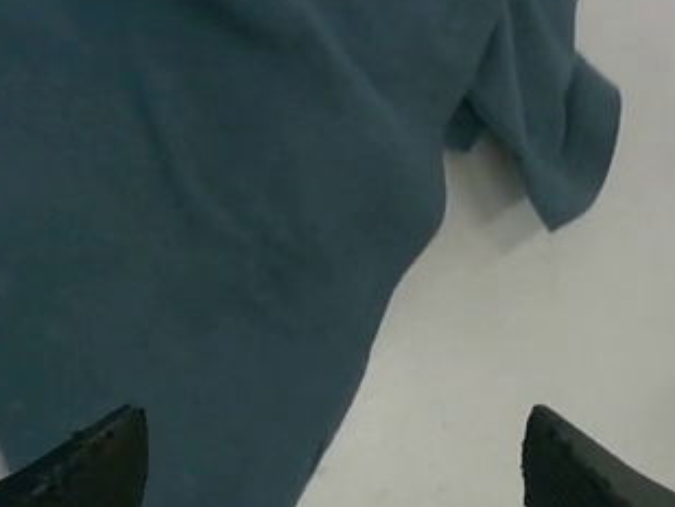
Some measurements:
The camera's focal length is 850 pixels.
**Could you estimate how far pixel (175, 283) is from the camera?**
324 millimetres.

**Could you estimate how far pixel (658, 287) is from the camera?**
431 millimetres.

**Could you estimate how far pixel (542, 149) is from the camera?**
383 millimetres.

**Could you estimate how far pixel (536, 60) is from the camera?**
379 millimetres.

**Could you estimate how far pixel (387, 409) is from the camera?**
357 millimetres.

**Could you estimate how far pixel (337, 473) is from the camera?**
345 millimetres.

